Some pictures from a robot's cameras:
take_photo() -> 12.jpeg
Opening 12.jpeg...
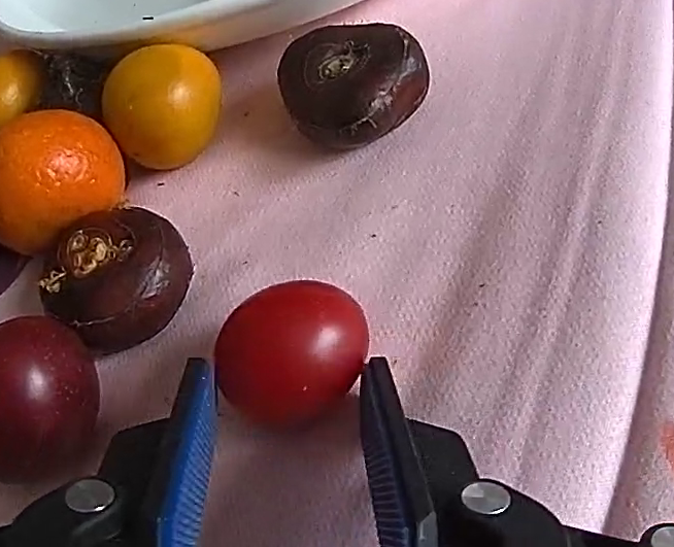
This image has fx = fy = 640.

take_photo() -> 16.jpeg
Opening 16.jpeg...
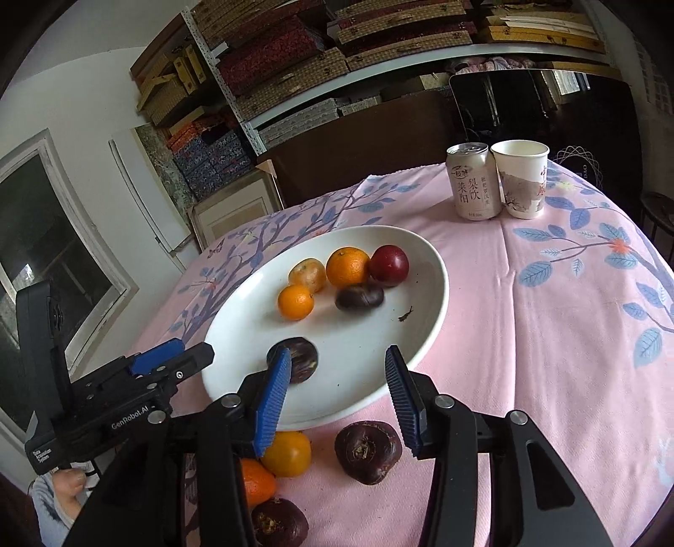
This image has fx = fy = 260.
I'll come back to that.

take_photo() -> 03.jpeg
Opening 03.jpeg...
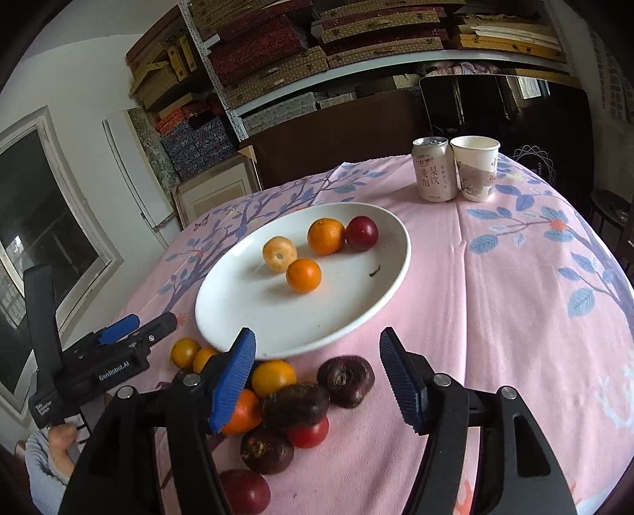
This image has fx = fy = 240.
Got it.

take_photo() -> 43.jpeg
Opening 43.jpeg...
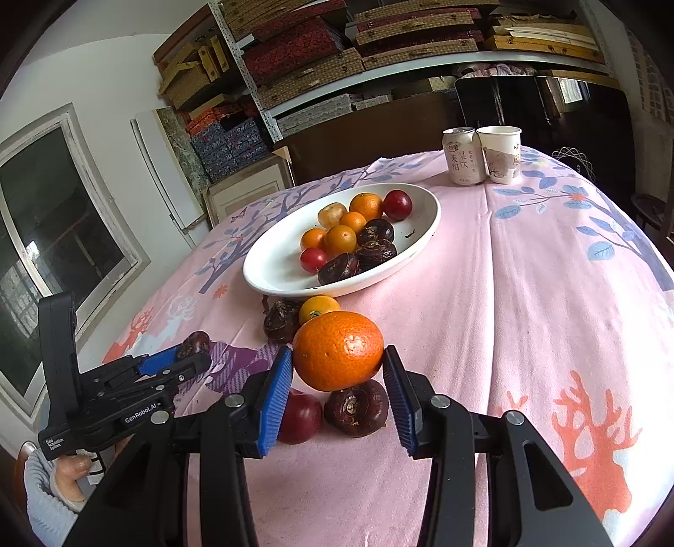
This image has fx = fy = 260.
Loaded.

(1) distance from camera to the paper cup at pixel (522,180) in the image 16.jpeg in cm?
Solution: 21.3 centimetres.
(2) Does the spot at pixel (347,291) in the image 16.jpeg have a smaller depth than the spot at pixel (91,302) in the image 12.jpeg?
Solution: No.
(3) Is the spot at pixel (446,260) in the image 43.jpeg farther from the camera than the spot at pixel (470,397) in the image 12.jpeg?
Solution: Yes.
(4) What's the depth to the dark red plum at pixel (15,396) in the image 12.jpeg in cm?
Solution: 12.0 centimetres.
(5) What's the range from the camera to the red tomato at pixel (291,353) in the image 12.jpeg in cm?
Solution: 11.7 centimetres.
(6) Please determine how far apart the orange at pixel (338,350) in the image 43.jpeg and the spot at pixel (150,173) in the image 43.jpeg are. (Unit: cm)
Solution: 161.8 centimetres.
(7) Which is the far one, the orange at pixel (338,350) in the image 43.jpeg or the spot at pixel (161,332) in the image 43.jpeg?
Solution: The spot at pixel (161,332) in the image 43.jpeg.
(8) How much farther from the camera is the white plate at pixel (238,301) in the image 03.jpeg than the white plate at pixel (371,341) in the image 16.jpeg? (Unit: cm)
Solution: 7.8 centimetres.
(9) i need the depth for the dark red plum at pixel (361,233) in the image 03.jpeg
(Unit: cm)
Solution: 26.5 centimetres.
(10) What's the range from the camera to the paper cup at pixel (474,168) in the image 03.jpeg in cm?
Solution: 25.3 centimetres.
